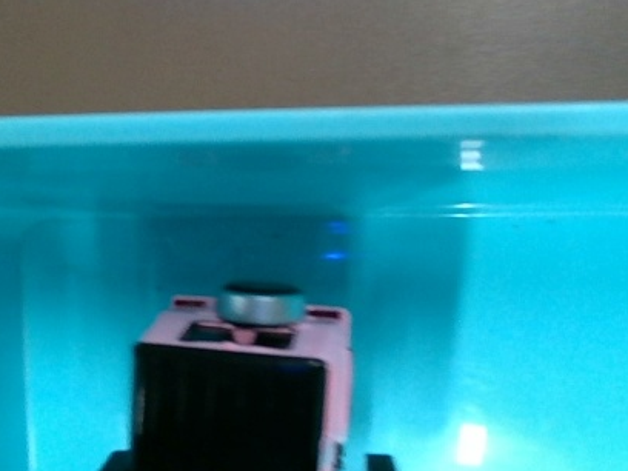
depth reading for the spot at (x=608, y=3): 175mm
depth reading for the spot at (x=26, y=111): 187mm
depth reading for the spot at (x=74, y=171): 119mm
